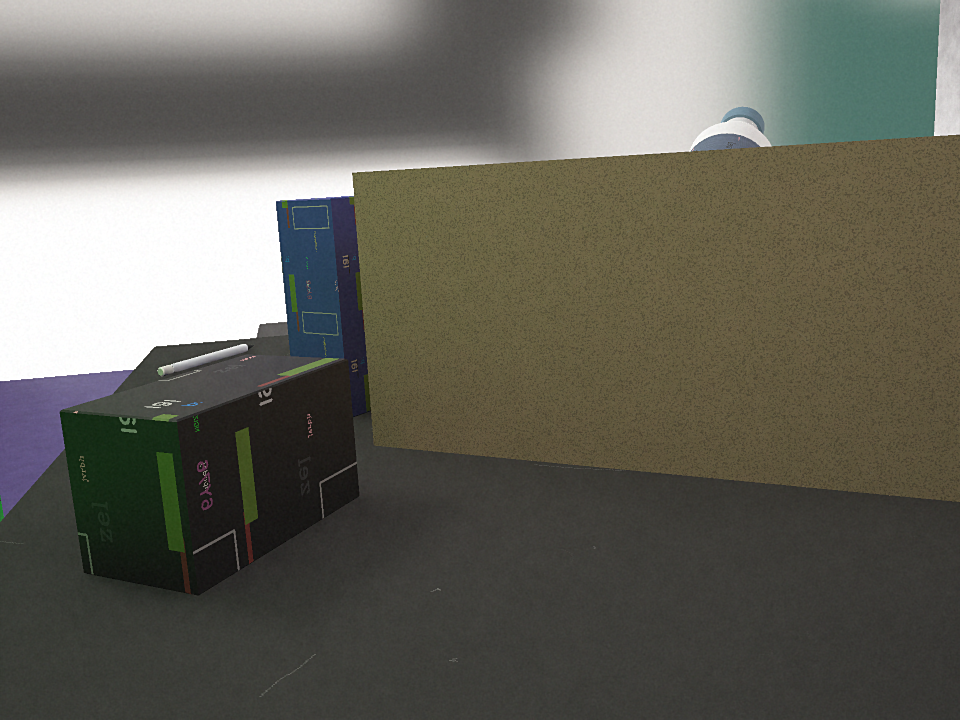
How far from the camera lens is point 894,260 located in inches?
16.27

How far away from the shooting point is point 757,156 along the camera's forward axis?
430mm

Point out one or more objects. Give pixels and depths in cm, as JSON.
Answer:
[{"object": "pen", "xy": [203, 359], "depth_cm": 86.2}]

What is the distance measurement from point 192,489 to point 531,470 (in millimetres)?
203

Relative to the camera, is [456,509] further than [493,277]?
No

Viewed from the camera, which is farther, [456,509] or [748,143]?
[748,143]

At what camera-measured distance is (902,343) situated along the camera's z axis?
1.375ft

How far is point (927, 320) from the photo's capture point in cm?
41.2

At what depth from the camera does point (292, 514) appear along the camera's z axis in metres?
0.421

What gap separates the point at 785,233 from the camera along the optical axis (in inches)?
17.00

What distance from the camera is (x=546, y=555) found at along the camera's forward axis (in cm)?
38.7

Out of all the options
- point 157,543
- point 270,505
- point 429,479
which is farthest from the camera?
point 429,479

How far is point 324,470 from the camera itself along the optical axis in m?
0.443

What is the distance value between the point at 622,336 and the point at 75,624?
0.960 ft

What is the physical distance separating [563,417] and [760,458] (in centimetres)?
10.9

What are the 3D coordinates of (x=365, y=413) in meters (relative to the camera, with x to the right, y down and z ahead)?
(-0.083, 0.039, 0.646)

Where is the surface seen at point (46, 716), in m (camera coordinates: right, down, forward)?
(-0.140, 0.115, 0.286)

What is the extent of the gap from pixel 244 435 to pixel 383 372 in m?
0.171
